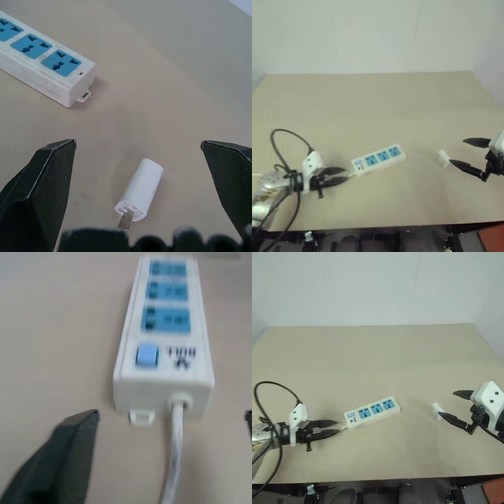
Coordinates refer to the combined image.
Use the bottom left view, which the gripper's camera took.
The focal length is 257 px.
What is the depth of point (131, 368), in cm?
14.2
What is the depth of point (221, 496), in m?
0.128
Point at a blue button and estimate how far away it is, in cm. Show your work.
Position in the image: (147, 356)
Edge pixels: (136, 355), (158, 355)
Span in the image = 158 - 136 = 22 px
Physical span ≈ 1.2 cm
Distance = focal length * physical span / span in the image = 257 * 1.2 / 22 = 14.0 cm
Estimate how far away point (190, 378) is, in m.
0.138
